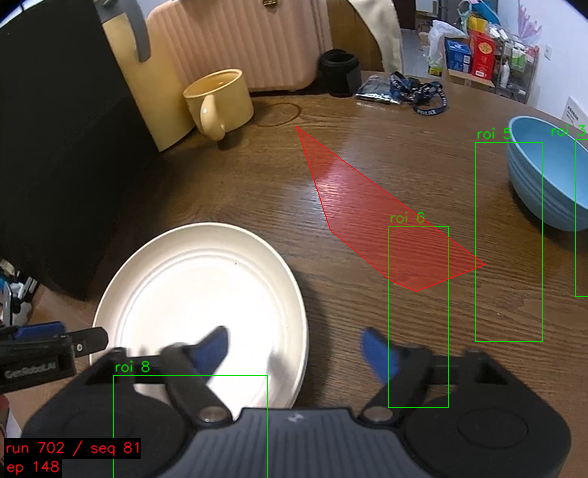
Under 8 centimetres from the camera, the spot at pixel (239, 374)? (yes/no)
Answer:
No
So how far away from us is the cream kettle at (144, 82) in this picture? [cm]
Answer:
33.3
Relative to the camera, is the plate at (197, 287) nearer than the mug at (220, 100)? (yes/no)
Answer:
Yes
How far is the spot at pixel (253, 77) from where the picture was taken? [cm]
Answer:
44.4
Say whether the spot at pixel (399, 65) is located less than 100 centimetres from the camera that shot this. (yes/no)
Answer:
Yes
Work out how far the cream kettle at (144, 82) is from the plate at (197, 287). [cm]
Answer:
33.6
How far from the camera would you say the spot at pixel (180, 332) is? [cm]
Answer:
19.7
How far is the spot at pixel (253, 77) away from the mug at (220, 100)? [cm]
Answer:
11.8
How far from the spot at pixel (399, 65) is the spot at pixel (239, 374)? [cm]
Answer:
72.9
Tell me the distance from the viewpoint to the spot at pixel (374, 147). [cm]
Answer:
33.8
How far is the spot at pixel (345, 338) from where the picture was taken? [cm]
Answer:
20.8
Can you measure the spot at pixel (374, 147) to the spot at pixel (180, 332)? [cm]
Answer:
30.3
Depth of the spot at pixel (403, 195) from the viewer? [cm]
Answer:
28.3
